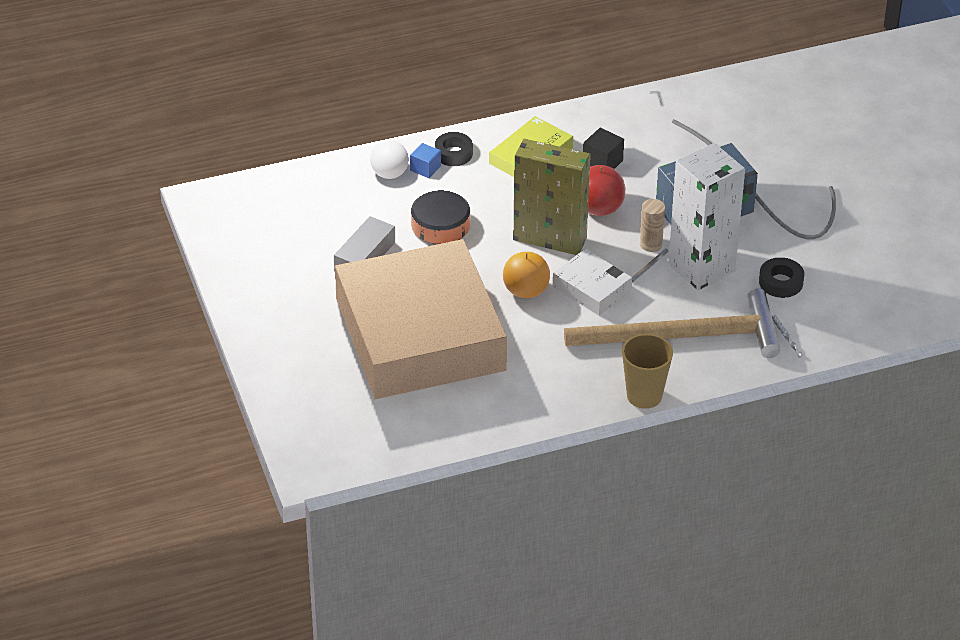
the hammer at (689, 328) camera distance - 3.64 m.
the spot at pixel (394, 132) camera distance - 5.23 m.
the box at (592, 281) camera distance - 3.70 m.
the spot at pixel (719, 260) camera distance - 3.71 m.
